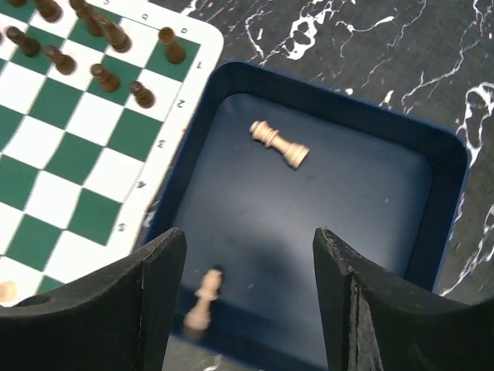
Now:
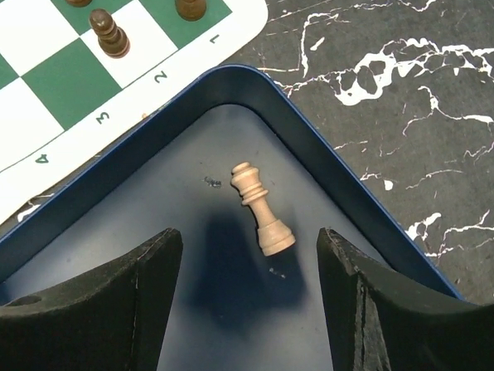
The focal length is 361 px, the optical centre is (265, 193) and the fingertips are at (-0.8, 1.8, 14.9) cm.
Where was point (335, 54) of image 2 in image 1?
[274, 33]
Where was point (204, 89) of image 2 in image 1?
[211, 92]
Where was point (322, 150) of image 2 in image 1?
[301, 88]
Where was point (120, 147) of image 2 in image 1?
[181, 154]
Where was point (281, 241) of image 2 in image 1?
[299, 154]
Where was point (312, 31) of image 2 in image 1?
[252, 28]
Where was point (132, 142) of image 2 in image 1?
[186, 148]
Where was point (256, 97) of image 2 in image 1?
[244, 80]
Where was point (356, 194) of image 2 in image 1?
[339, 102]
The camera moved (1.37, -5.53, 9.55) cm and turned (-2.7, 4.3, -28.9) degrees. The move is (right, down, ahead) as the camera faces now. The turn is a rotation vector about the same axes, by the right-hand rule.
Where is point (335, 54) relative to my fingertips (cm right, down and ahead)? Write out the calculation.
In image 1: (274, 33)
Lens distortion: small
Corrected for the turn = (274, 33) rotated by (2.7, -4.3, 28.9) degrees = (330, 32)
Disparity in y = 32 - 54 = -22 px
Pixels from centre = 32 - 193 = -161 px
Depth = (focal length · move down - pixels from centre · move ahead) / disparity = (361 · (-5.53) - (-161) · 9.55) / (-22) = (-1996.33 - (-1537.55)) / (-22) = -458.78 / (-22) = 20.9 cm
Right of the camera = (x - centre x) · depth / focal length = (335 - 265) · 20.9 / 361 = 4.1 cm
Down from the camera = (y - centre y) · depth / focal length = (54 - 193) · 20.9 / 361 = -8.0 cm
Offset = (right, down, depth) - fingertips = (4.1, -8.0, 20.9) - (-0.8, 1.8, 14.9) = (4.9, -9.8, 6.0) cm
Is that point where the fingertips would close? no
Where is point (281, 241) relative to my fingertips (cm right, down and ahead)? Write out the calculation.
In image 1: (299, 154)
Lens distortion: small
Corrected for the turn = (299, 154) rotated by (2.7, -4.3, 28.9) degrees = (292, 152)
Disparity in y = 152 - 241 = -89 px
Pixels from centre = 152 - 193 = -41 px
Depth = (focal length · move down - pixels from centre · move ahead) / disparity = (361 · (-5.53) - (-41) · 9.55) / (-89) = (-1996.33 - (-391.55)) / (-89) = -1604.78 / (-89) = 18.0 cm
Right of the camera = (x - centre x) · depth / focal length = (281 - 265) · 18.0 / 361 = 0.8 cm
Down from the camera = (y - centre y) · depth / focal length = (241 - 193) · 18.0 / 361 = 2.4 cm
Offset = (right, down, depth) - fingertips = (0.8, 2.4, 18.0) - (-0.8, 1.8, 14.9) = (1.6, 0.6, 3.1) cm
Is that point where the fingertips would close? no
